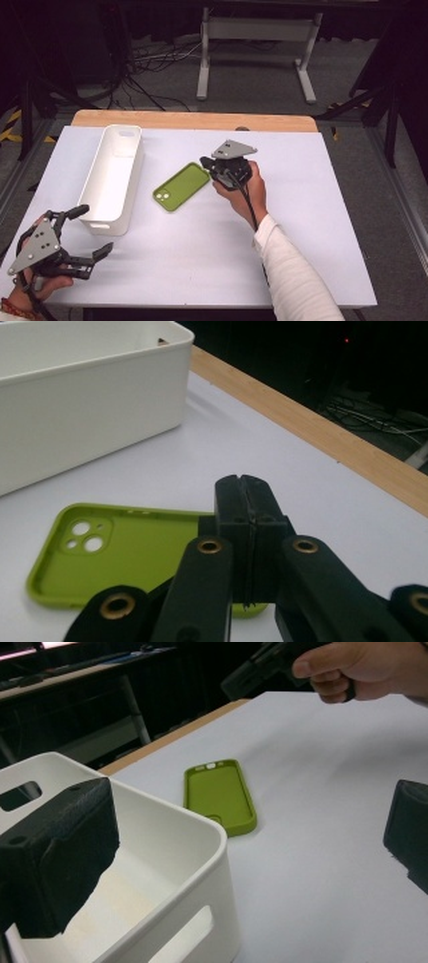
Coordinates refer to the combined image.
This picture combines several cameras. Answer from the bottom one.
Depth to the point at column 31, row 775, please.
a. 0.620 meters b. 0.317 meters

b

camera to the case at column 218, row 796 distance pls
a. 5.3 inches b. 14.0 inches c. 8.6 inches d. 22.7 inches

b

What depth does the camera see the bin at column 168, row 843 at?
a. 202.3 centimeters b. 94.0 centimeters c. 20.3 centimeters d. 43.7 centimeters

c

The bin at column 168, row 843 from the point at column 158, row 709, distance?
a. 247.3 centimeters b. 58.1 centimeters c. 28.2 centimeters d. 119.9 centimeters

a

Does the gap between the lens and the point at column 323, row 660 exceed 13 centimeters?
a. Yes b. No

a

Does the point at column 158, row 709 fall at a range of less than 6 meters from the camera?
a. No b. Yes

b

